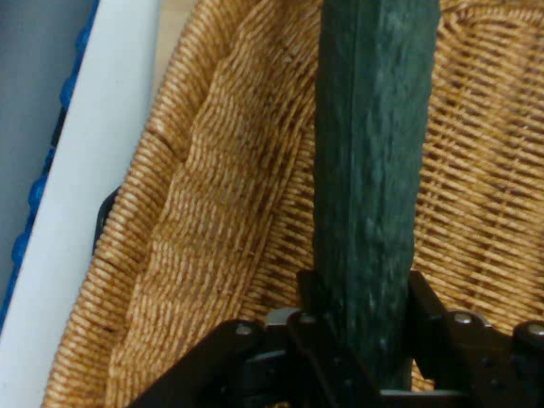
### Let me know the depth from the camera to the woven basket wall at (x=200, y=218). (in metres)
0.241 m

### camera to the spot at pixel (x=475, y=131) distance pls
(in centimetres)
25.5 cm

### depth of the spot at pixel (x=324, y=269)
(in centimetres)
15.6 cm

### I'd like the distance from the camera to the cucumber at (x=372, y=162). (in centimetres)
14.6 cm

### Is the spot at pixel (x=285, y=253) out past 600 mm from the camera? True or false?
False

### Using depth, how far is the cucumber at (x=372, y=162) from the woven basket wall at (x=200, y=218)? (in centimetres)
11.2 cm

